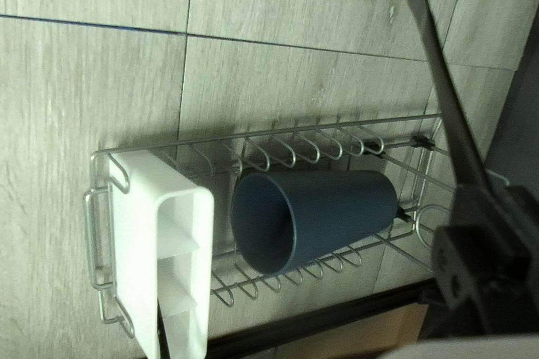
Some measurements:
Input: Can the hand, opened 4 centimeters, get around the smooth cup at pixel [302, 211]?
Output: No.
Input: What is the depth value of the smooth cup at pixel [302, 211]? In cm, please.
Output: Depth: 42.0 centimeters.
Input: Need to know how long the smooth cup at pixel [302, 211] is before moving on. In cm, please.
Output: Somewhere around 15.6 centimeters.
